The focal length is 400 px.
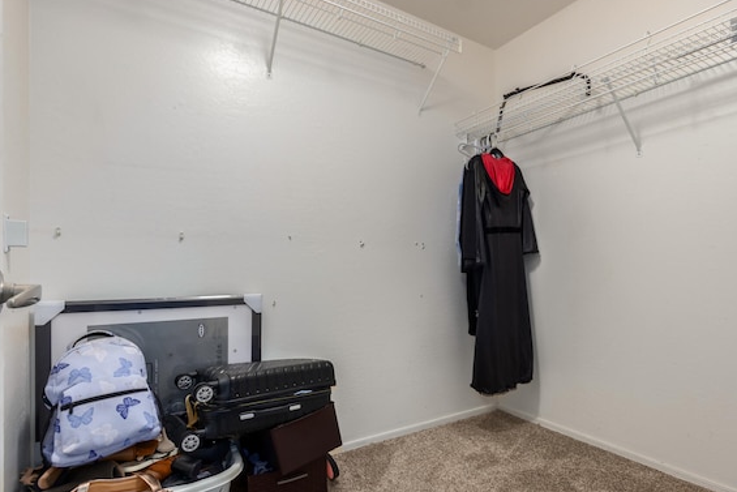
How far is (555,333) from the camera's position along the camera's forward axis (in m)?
2.21

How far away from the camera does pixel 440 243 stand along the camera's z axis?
2.36m

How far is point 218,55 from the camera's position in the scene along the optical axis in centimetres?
179

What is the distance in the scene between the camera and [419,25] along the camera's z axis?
1.93m

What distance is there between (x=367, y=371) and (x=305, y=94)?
56.6 inches

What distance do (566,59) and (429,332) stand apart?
1734 millimetres

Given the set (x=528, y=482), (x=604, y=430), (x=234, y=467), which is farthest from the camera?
(x=604, y=430)

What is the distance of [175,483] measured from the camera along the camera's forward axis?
128cm

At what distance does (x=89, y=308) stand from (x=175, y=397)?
46 cm

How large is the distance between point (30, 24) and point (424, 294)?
79.7 inches

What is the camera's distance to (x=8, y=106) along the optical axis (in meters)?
1.19

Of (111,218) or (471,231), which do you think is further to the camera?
(471,231)

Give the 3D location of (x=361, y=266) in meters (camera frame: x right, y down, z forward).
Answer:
(-0.03, 0.11, 2.09)

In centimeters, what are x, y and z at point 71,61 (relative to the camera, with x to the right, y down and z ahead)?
(-110, -68, 154)

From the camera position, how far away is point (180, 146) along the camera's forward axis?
5.57 feet

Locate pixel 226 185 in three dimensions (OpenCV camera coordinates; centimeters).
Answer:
(-62, -26, 178)

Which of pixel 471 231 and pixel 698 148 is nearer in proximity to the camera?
pixel 698 148

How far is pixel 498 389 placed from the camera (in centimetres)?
207

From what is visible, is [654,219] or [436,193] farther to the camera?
[436,193]

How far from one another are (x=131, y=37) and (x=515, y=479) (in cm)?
243

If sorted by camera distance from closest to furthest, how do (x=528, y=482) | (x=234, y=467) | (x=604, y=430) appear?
(x=234, y=467) → (x=528, y=482) → (x=604, y=430)

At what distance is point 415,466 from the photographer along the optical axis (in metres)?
1.80

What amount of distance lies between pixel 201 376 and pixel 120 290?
0.45 meters
